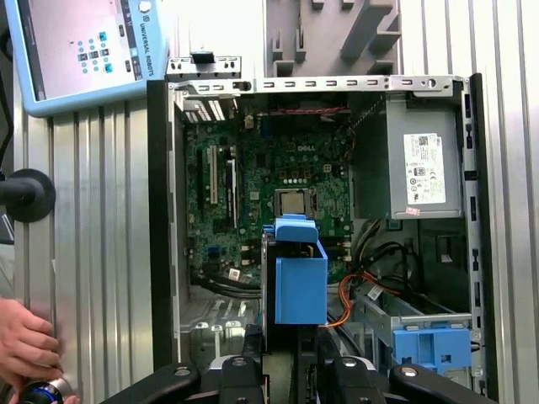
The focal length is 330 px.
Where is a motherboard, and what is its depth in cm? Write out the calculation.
Pixel: (257, 168)
Edges: (188, 201), (349, 198)
Span in pixels = √((349 − 188)² + (201 − 198)²) = 161 px
Physical span ≈ 24.3 cm
Depth = focal length × physical span ÷ span in pixels = 330 × 24.3 ÷ 161 = 49.8 cm
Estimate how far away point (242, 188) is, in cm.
48.7
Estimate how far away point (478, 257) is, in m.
0.352
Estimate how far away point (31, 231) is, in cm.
51.0
